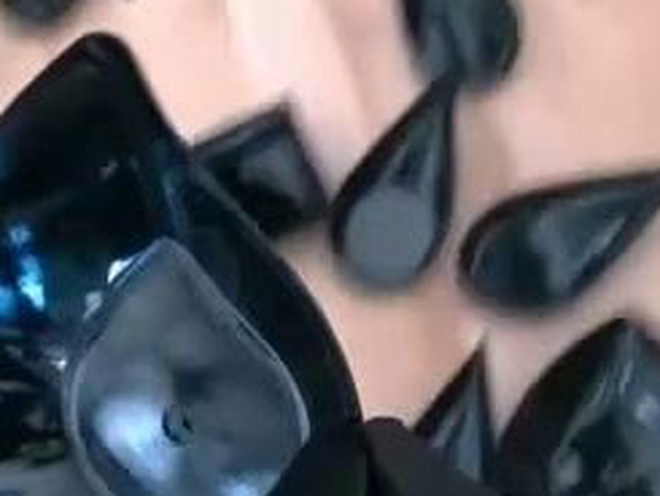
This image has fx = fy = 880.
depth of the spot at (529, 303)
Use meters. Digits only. 0.341
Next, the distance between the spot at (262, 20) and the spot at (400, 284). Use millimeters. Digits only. 152
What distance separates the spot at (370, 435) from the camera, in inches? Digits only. 3.9
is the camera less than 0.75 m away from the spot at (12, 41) yes
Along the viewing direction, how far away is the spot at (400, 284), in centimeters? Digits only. 35.9
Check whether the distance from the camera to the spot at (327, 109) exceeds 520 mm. no
